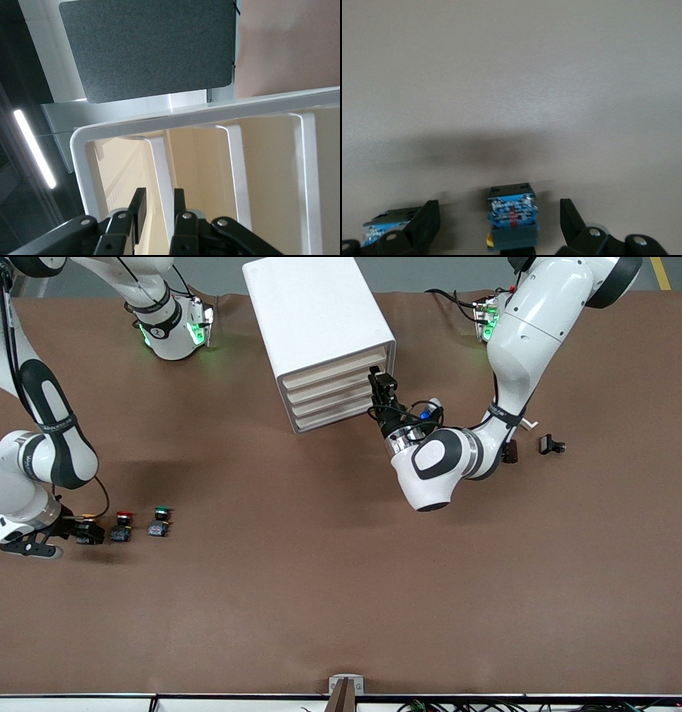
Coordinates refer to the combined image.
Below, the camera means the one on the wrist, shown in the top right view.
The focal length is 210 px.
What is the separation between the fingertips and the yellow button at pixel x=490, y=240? approximately 2.8 cm
